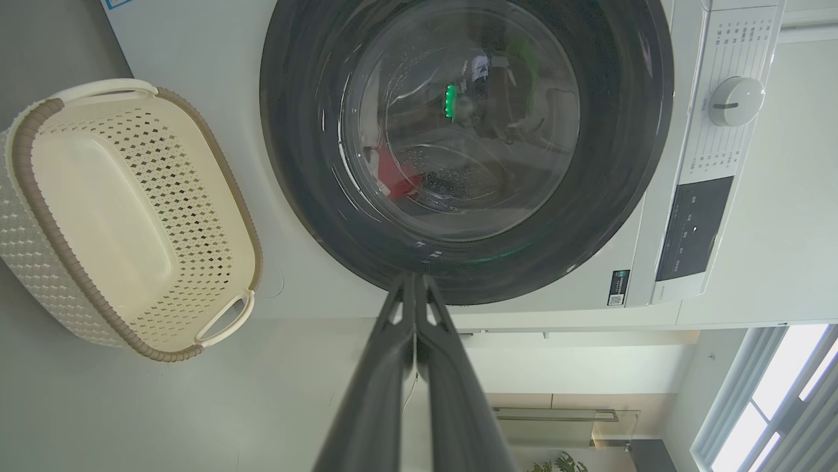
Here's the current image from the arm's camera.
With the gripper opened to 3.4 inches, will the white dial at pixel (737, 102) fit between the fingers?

Yes

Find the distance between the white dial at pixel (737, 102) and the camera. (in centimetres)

Roughly 35.2 centimetres

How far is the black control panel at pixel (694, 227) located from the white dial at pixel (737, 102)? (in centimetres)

Roughly 16.3 centimetres

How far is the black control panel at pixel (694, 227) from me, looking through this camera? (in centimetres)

Roughly 43.6 centimetres

